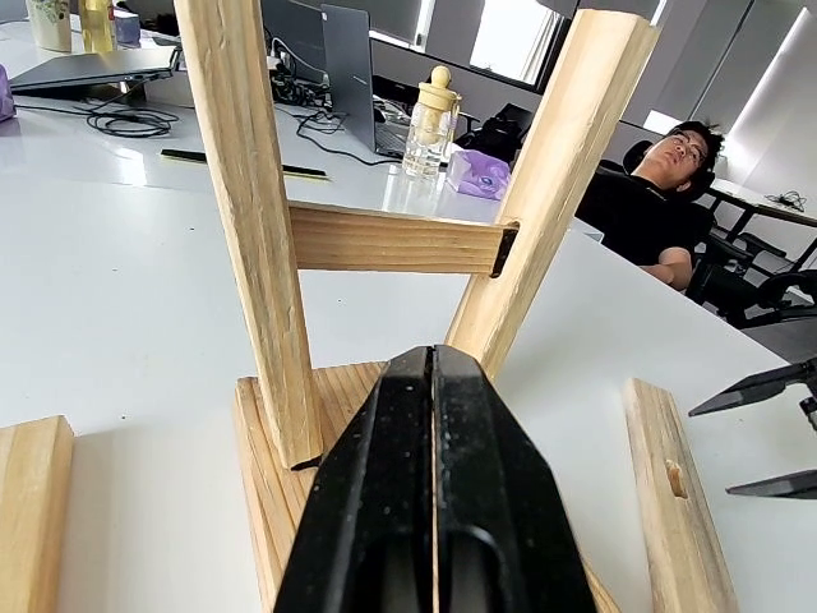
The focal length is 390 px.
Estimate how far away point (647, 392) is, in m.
0.322
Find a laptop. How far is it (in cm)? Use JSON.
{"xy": [347, 45], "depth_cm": 80.3}
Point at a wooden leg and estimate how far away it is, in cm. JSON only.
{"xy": [608, 45], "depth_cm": 15.8}
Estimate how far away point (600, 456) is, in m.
0.272
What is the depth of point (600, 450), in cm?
27.8
